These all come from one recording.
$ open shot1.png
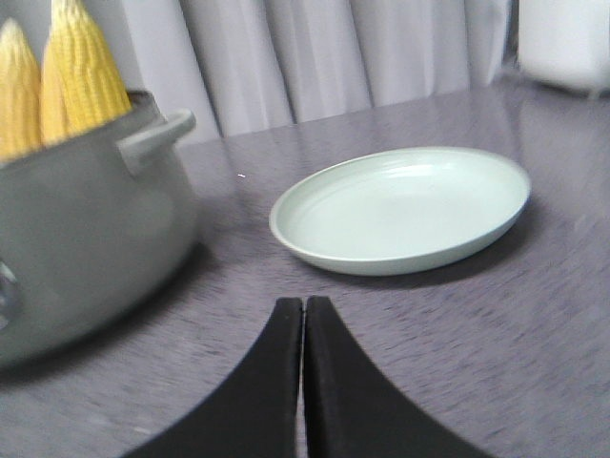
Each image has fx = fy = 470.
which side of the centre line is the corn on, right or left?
Left.
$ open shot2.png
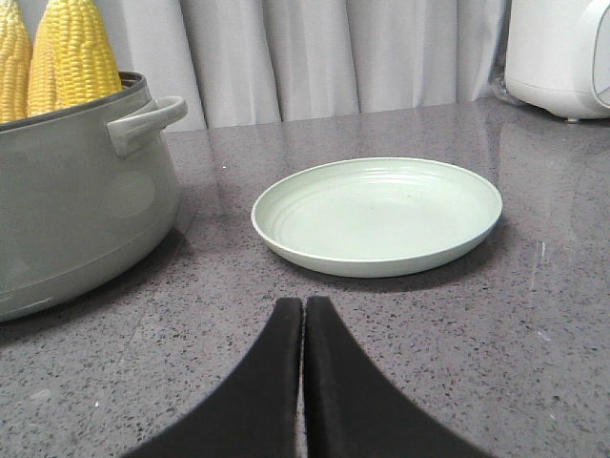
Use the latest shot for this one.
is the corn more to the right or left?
Left.
